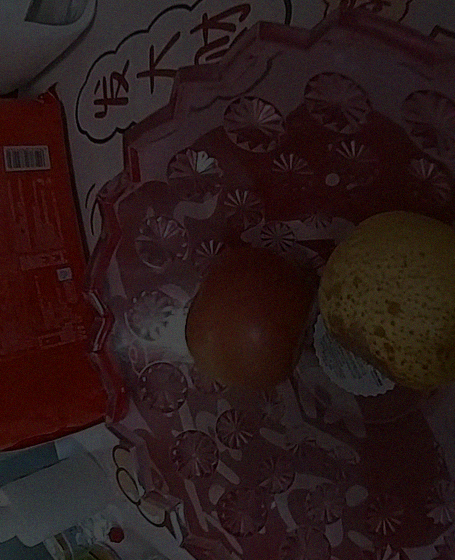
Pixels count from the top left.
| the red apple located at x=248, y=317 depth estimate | 204 mm |
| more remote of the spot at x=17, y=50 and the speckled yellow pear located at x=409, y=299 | The spot at x=17, y=50 |
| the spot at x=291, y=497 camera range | 244 mm |
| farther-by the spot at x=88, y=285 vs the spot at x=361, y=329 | 102 mm |
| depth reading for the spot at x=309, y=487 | 244 mm |
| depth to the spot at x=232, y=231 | 254 mm |
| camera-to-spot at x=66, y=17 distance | 342 mm |
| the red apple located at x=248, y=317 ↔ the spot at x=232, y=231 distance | 65 mm |
